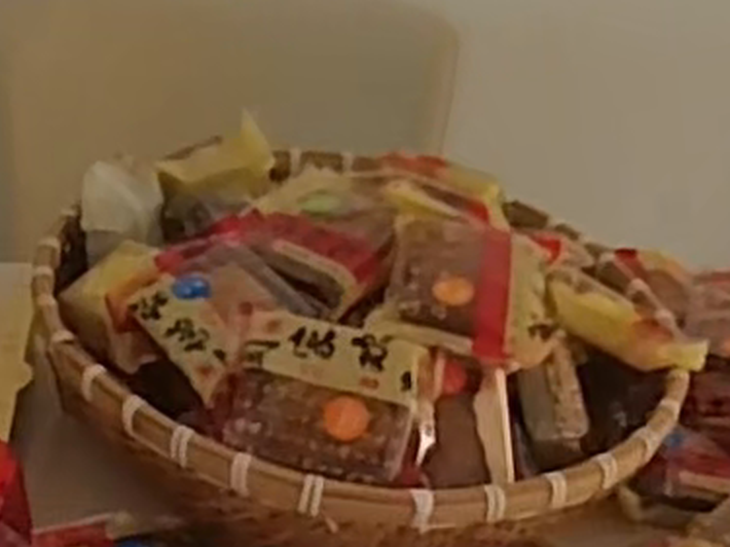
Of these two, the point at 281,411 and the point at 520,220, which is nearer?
the point at 281,411

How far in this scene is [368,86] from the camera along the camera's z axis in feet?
3.997

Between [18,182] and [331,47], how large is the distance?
0.348m

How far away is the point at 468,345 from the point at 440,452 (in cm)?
5.2

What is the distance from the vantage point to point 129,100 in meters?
1.122

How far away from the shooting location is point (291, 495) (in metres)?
0.537

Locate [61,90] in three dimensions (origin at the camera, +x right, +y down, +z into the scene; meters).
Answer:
(-0.278, -0.168, 1.077)

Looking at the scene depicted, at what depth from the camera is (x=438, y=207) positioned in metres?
0.661

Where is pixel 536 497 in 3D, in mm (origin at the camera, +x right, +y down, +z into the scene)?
(77, 102, 559)

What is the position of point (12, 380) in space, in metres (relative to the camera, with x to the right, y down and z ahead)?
(-0.192, 0.059, 0.641)

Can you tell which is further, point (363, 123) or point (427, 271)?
point (363, 123)

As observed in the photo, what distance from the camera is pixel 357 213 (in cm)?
65.8

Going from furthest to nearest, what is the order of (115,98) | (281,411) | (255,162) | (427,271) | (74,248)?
(115,98)
(255,162)
(74,248)
(427,271)
(281,411)

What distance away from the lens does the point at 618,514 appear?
27.06 inches

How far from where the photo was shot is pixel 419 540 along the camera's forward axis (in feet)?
1.837

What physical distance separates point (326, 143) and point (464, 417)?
0.670 meters

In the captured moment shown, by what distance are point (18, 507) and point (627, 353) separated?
1.071ft

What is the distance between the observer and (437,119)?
1.132m

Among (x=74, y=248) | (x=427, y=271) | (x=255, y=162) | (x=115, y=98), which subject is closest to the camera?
(x=427, y=271)

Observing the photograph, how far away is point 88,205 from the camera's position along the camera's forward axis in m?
0.683

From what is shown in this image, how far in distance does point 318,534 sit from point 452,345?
0.357 ft

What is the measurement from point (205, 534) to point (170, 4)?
670 mm

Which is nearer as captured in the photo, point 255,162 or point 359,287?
point 359,287
